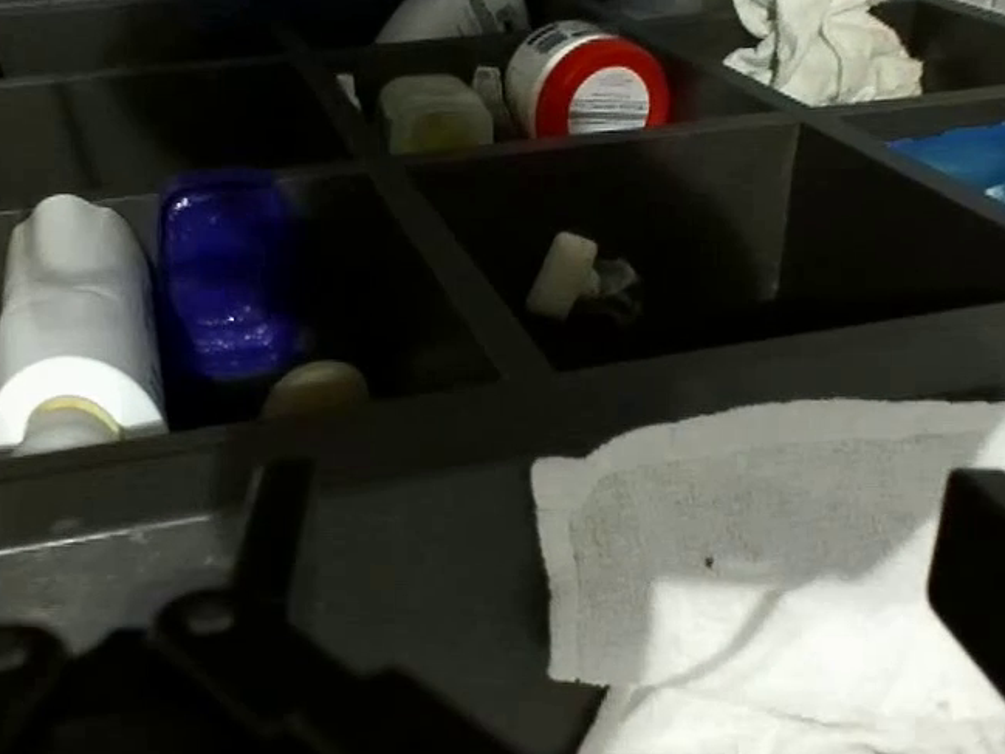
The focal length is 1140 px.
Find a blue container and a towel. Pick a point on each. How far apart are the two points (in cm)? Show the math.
Blue container: at (229, 330), depth ≈ 59.0 cm
Towel: at (829, 56), depth ≈ 85.2 cm
Gap in the image plane ≈ 46.0 cm
Depth gap = 85.2 - 59.0 = 26.2 cm
Distance = sqrt(gap in the image plane^2 + depth gap^2) = sqrt(46.0^2 + 26.2^2) = 52.9 cm
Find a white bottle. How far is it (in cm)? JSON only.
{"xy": [79, 397], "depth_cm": 42.9}
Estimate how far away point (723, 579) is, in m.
0.378
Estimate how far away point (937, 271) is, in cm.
55.0
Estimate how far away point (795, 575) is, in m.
0.385
